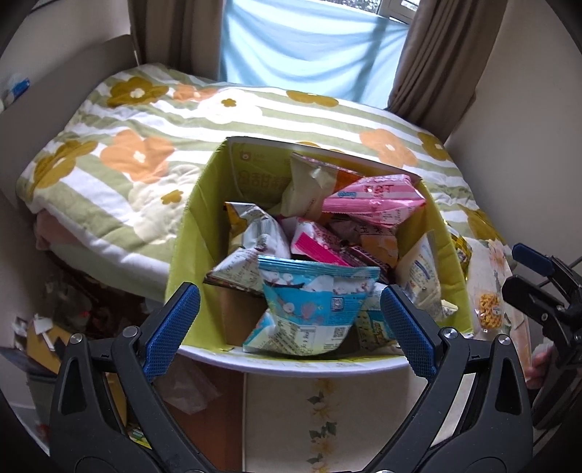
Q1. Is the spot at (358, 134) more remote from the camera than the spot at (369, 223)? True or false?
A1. True

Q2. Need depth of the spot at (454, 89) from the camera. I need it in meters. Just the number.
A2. 0.954

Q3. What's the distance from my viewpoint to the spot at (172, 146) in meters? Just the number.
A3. 0.667

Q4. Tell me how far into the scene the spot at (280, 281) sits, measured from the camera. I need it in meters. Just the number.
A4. 0.195

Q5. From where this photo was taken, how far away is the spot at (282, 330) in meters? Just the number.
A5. 0.202

